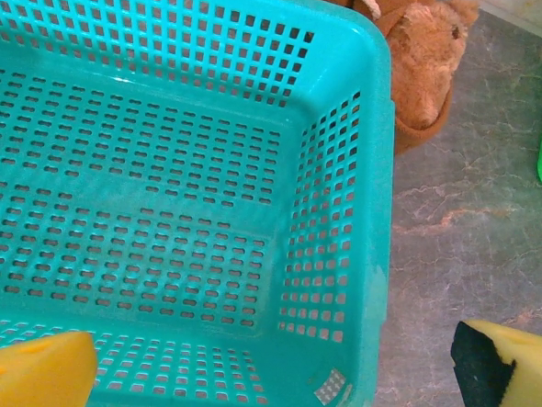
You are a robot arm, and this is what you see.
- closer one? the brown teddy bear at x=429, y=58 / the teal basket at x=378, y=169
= teal basket
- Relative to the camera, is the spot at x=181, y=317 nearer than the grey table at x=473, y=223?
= Yes.
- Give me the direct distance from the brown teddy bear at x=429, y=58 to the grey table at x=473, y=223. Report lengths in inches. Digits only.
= 6.8
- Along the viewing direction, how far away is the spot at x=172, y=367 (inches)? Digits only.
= 8.1
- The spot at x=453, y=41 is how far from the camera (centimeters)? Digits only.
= 26.3
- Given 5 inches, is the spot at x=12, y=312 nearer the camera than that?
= No.
